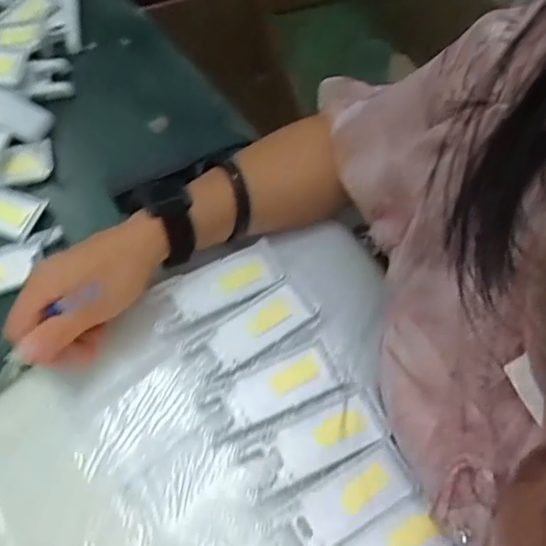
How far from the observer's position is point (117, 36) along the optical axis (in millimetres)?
575

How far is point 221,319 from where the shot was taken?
0.45 meters

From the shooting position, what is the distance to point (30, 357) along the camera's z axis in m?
0.39

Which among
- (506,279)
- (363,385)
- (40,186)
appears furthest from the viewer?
(40,186)

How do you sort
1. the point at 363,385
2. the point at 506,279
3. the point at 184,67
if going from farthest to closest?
the point at 184,67
the point at 363,385
the point at 506,279

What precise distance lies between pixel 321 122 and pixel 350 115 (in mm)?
38

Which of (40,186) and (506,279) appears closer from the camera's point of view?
(506,279)

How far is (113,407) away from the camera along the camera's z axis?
42.9 centimetres

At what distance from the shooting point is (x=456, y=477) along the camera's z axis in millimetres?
333

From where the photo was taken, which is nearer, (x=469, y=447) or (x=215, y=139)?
(x=469, y=447)

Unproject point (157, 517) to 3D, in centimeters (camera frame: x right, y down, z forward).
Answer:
(-7.7, 16.4, 38.9)

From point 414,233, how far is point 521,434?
0.377 feet

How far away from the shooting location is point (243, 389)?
16.60 inches

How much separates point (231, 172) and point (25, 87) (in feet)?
0.81

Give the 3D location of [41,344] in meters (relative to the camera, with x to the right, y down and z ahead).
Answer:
(-0.154, 0.047, 0.386)

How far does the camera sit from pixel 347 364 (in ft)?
1.37

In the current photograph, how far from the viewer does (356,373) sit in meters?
0.41

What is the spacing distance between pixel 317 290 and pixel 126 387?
0.16 m

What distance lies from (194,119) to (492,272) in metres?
0.37

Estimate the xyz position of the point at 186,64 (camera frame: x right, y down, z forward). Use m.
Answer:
(-0.087, -0.209, 0.583)

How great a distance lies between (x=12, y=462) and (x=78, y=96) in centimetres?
32.4

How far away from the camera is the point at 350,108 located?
426mm
